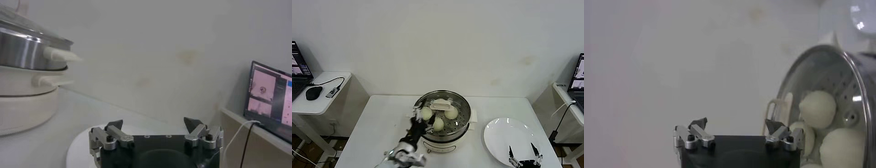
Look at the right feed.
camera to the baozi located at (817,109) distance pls approx. 27.9 cm
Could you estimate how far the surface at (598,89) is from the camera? approx. 60.3 cm
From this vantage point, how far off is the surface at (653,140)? approx. 56.3 cm
